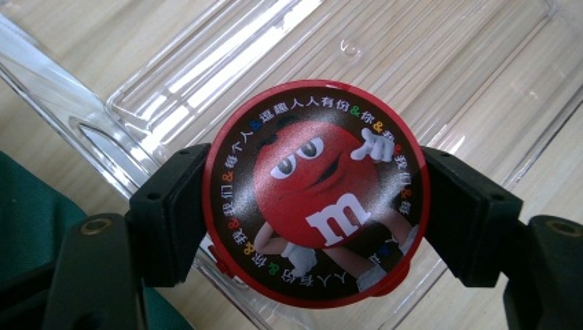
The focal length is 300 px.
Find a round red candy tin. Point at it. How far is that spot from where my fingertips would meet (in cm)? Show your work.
Where the fingertips would meet: at (317, 184), depth: about 11.4 cm
Round red candy tin: at (316, 179), depth: about 8.1 cm
Forward = object depth - fingertip depth = 8.1 - 11.4 = -3.3 cm
Right of the fingertips: about -0.3 cm
Down from the fingertips: about -0.4 cm
Total distance = sqrt(forward^2 + right^2 + down^2) = sqrt((-3.3)^2 + (-0.3)^2 + (-0.4)^2) = 3.3 cm
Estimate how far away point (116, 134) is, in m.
0.163
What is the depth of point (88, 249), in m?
0.060
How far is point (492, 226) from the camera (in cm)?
6.9
